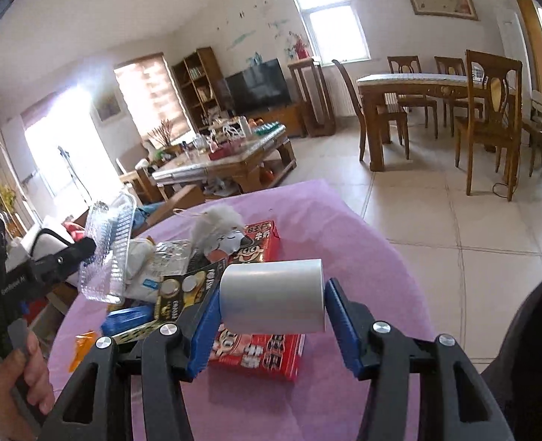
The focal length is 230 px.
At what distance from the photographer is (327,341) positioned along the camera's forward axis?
159 millimetres

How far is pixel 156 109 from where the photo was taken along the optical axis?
11.078 feet

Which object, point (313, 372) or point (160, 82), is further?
point (160, 82)

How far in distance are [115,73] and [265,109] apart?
8.807 ft

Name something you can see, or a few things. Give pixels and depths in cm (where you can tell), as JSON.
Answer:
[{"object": "silver-white cylinder", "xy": [275, 296], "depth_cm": 10.8}, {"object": "black-and-gold wrapper", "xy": [187, 296]}, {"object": "red carton", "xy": [260, 350], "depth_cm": 15.0}, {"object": "clear plastic container", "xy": [109, 251]}, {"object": "blue packet", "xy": [127, 319], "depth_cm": 20.7}, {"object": "pink tablecloth", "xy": [356, 247], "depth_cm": 22.9}]

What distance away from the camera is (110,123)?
8.925 feet

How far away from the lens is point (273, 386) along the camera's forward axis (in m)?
0.140

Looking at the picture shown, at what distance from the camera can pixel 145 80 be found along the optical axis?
10.056 ft

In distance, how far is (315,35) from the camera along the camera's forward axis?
2.463 m

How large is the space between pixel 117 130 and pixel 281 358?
394.6cm

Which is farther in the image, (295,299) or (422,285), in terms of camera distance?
(422,285)

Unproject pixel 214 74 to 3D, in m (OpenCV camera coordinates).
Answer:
(-0.999, -2.555, 3.373)

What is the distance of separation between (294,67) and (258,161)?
174.4 centimetres

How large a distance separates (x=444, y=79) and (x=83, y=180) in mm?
4224

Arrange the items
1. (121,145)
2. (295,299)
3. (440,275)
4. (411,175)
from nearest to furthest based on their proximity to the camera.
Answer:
(295,299), (440,275), (411,175), (121,145)

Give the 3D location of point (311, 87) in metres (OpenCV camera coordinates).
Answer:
(0.546, -1.844, 2.792)

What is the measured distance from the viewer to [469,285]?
0.733m

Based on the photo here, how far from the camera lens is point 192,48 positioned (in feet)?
10.816
